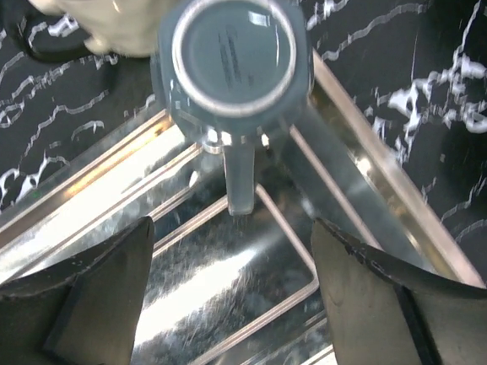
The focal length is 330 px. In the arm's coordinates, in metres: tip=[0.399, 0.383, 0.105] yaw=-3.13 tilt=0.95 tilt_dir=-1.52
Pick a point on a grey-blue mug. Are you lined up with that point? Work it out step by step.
Grey-blue mug: at (232, 56)
Going straight down, the gripper lands at: (241, 218)
Offset right in the image ≈ 0.004 m
Offset up in the image ≈ 0.065 m
Image right, in the arm's axes = (cos(yaw), sin(yaw)) = (cos(-3.13), sin(-3.13)) = (-1.000, -0.012)
Image up, in the arm's axes = (-sin(yaw), cos(yaw)) = (0.012, -1.000)
Move = offset right * image right + offset up * image up = 0.004 * (-1.000, -0.012) + 0.065 * (0.012, -1.000) = (-0.003, -0.065) m
Target = tip + move = (0.399, 0.383) + (-0.003, -0.065) = (0.396, 0.318) m
Distance to move = sqrt((-0.003)^2 + (-0.065)^2) = 0.065 m
Lined up (within 0.02 m)? 0.065 >= 0.02, so no
